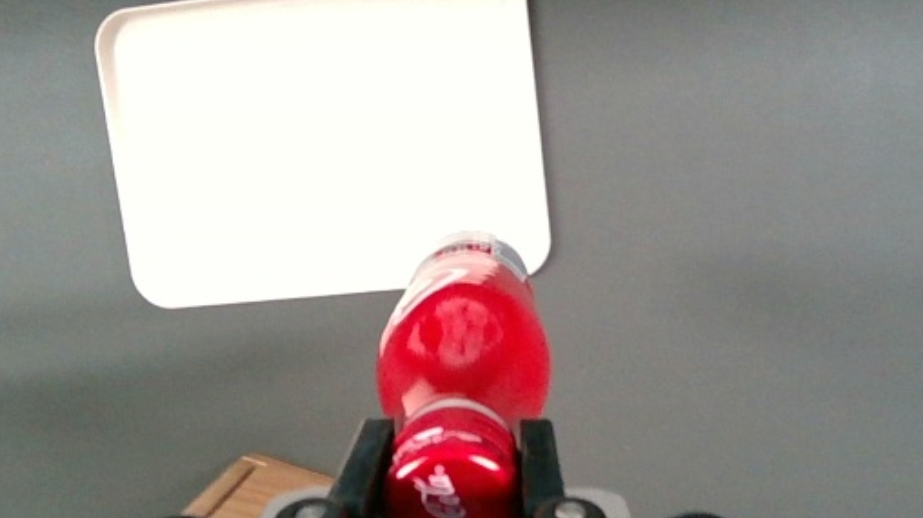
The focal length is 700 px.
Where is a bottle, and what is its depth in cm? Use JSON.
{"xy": [466, 368], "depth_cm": 17.0}
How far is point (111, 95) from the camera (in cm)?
61.0
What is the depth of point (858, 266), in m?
0.583
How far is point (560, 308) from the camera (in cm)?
60.5
